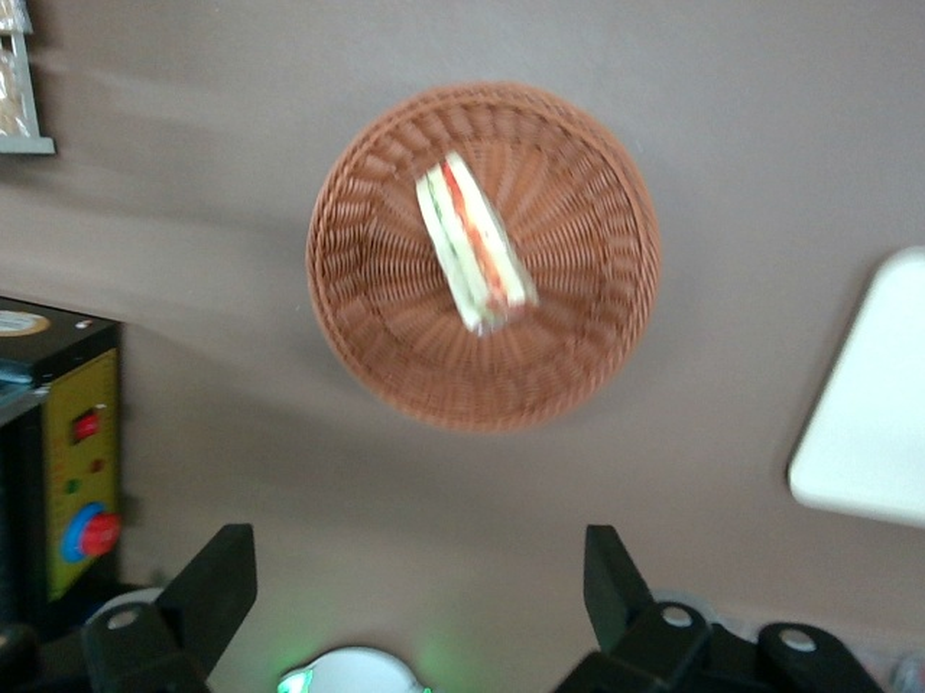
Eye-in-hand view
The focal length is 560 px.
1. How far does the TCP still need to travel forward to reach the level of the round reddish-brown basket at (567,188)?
13.5 in ahead.
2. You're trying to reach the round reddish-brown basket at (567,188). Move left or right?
Right, that's it.
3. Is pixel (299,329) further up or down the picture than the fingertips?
In the picture, pixel (299,329) appears further up.
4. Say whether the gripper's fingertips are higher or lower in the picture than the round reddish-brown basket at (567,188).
In the picture, the gripper's fingertips appear lower than the round reddish-brown basket at (567,188).
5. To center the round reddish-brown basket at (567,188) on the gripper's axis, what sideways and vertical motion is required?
You'd move 4.0 in right and 5.5 in up.
